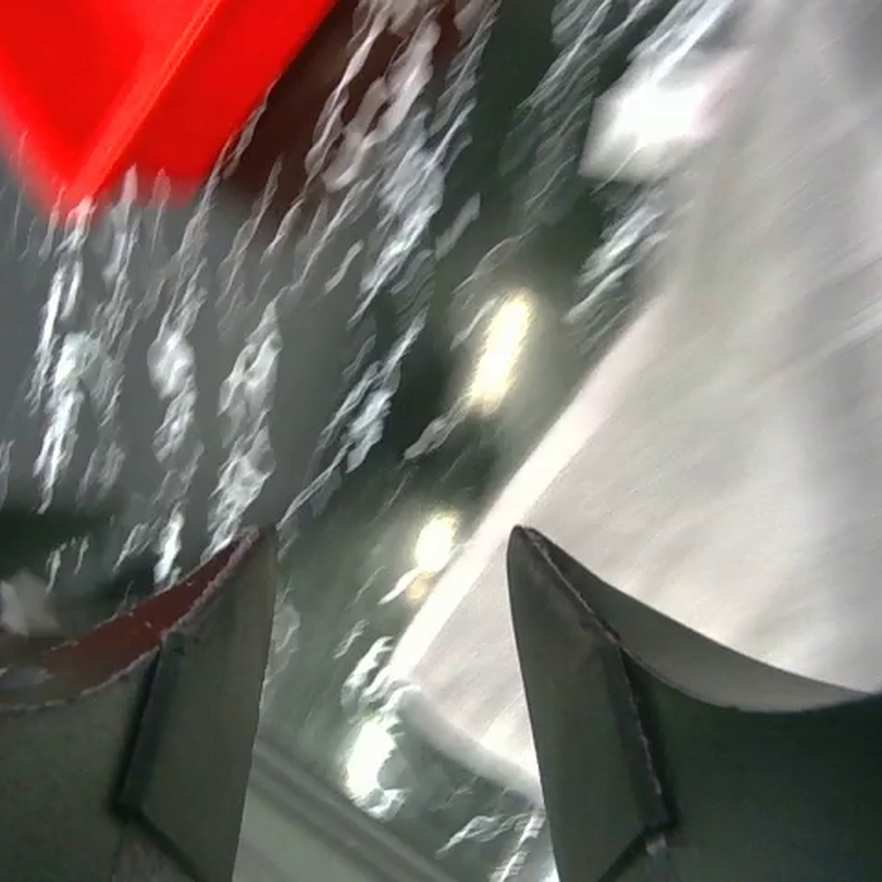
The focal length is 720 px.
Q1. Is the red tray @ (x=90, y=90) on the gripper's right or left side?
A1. left

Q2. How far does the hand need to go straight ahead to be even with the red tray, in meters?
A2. 0.310 m

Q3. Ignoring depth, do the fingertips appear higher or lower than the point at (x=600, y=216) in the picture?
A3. lower

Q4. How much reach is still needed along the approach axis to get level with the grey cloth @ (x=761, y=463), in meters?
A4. 0.090 m

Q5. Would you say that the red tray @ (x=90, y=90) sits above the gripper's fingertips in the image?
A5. yes

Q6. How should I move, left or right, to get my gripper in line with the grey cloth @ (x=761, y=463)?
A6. right

